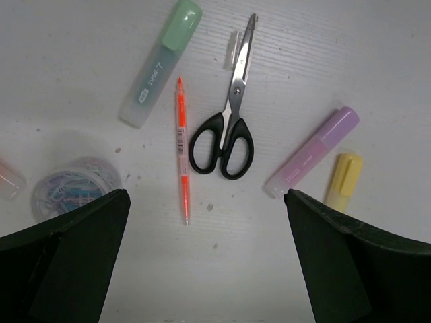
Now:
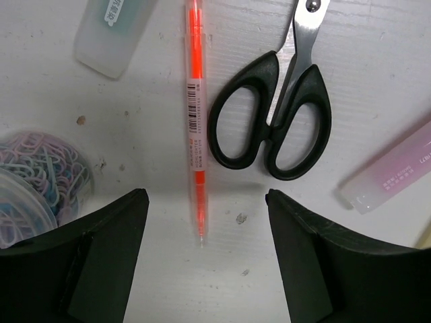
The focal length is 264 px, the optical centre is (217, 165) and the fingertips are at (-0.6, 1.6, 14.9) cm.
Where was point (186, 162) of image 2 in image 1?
[177, 171]
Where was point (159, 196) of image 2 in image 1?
[160, 193]
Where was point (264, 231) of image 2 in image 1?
[225, 216]
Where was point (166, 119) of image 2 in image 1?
[166, 148]
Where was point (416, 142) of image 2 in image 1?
[299, 155]
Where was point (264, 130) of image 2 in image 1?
[219, 152]
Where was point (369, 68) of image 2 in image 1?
[271, 118]
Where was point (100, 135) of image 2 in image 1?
[127, 158]
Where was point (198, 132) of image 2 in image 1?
[183, 154]
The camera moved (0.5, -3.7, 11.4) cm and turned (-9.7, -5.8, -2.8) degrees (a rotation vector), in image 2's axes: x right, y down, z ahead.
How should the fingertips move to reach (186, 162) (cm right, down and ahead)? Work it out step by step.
Same point in image 1: (177, 171)
Lens distortion: small
With the camera's turn undone = (177, 171) rotated by (9.7, 5.8, 2.8) degrees = (205, 125)
Disparity in y = 125 − 162 = -37 px
Pixels from centre = 125 − 165 = -40 px
Depth = (focal length × move down − pixels from centre × move ahead) / disparity = (264 × (-3.7) − (-40) × 11.4) / (-37) = (-976.8 − (-456)) / (-37) = -520.8 / (-37) = 14.1 cm
Right of the camera = (x − centre x) × depth / focal length = (186 − 217) × 14.1 / 264 = -1.7 cm
Down from the camera = (y − centre y) × depth / focal length = (162 − 165) × 14.1 / 264 = -0.2 cm
Offset = (right, down, depth) − fingertips = (-1.7, -0.2, 14.1) − (-0.6, 1.6, 14.9) = (-1.1, -1.8, -0.8) cm
Would the fingertips close on that exact spot? maybe
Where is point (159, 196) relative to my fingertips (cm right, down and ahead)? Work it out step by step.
Same point in image 1: (160, 193)
Lens distortion: small
With the camera's turn undone = (160, 193) rotated by (9.7, 5.8, 2.8) degrees = (187, 146)
Disparity in y = 146 − 196 = -50 px
Pixels from centre = 146 − 165 = -19 px
Depth = (focal length × move down − pixels from centre × move ahead) / disparity = (264 × (-3.7) − (-19) × 11.4) / (-50) = (-976.8 − (-216.6)) / (-50) = -760.2 / (-50) = 15.2 cm
Right of the camera = (x − centre x) × depth / focal length = (159 − 217) × 15.2 / 264 = -3.3 cm
Down from the camera = (y − centre y) × depth / focal length = (196 − 165) × 15.2 / 264 = 1.8 cm
Offset = (right, down, depth) − fingertips = (-3.3, 1.8, 15.2) − (-0.6, 1.6, 14.9) = (-2.7, 0.2, 0.3) cm
Would the fingertips close on that exact spot? maybe
